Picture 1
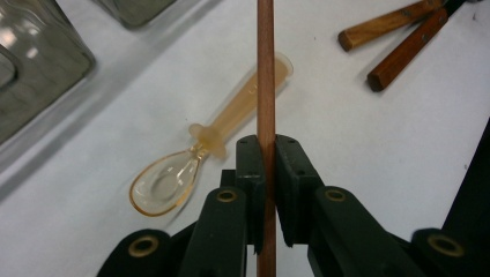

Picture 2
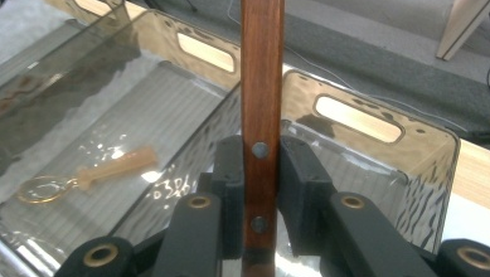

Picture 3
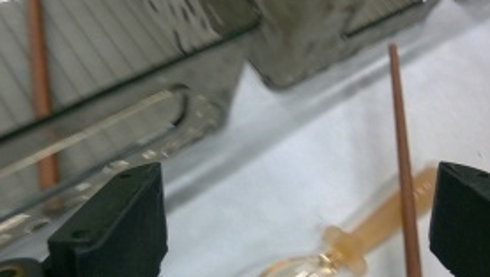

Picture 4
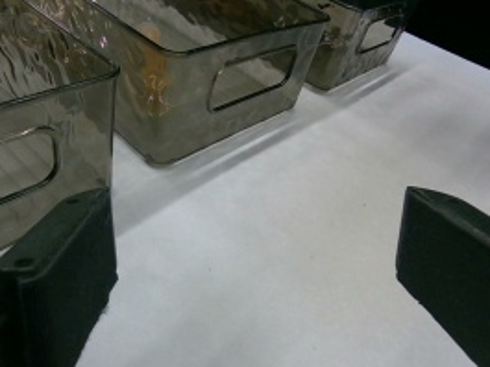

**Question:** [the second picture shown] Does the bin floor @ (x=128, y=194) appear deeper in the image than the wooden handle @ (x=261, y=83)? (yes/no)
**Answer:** Yes.

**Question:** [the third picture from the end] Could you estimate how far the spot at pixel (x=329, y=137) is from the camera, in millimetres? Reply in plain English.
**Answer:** The depth of the spot at pixel (x=329, y=137) is 309 millimeters.

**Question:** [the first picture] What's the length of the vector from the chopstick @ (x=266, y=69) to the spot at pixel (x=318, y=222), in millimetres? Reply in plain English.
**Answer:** The distance of the chopstick @ (x=266, y=69) from the spot at pixel (x=318, y=222) is about 55 millimeters.

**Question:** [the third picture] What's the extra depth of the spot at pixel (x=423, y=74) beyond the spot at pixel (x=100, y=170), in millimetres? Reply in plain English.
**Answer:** With the spot at pixel (x=100, y=170) set to zero depth, the spot at pixel (x=423, y=74) sits at 99 millimeters.

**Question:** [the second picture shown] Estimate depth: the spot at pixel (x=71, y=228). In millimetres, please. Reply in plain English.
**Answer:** The depth of the spot at pixel (x=71, y=228) is 251 millimeters.

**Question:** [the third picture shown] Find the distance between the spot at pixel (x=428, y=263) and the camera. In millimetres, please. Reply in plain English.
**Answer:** Relative to the camera, the spot at pixel (x=428, y=263) sits at a depth of 191 millimeters.

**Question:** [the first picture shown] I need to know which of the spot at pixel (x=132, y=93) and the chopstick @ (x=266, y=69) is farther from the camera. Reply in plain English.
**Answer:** Between the spot at pixel (x=132, y=93) and the chopstick @ (x=266, y=69), the one lying at greater depth is the spot at pixel (x=132, y=93).

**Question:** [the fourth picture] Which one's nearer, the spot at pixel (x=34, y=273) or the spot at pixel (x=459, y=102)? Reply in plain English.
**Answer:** Measured from the camera, the closer of the spot at pixel (x=34, y=273) and the spot at pixel (x=459, y=102) is the spot at pixel (x=34, y=273).

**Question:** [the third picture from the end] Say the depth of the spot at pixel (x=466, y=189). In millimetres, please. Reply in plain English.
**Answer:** The estimated depth of the spot at pixel (x=466, y=189) from the camera is 311 millimeters.

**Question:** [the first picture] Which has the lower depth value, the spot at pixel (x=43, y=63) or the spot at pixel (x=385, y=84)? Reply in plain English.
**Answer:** When the spot at pixel (x=43, y=63) and the spot at pixel (x=385, y=84) are compared by distance to the camera, the closer is the spot at pixel (x=43, y=63).

